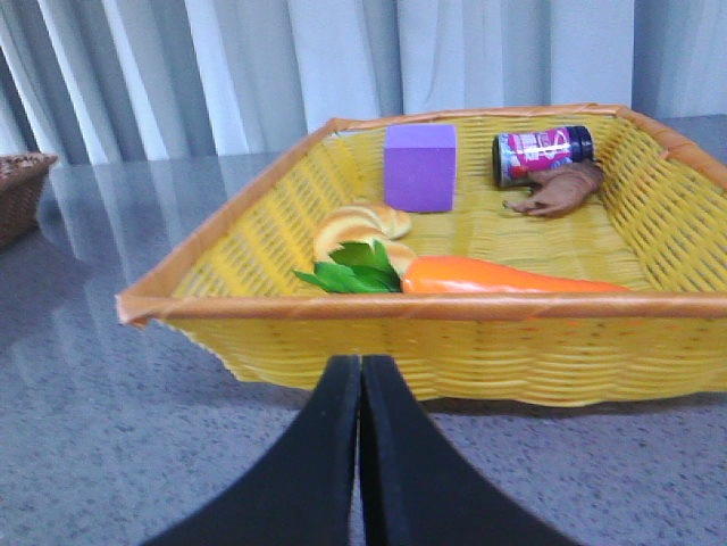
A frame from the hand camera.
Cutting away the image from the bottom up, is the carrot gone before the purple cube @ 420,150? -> yes
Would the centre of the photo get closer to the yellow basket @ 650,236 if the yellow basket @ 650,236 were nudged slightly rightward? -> no
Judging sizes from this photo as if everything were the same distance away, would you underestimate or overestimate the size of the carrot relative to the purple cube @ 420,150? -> overestimate
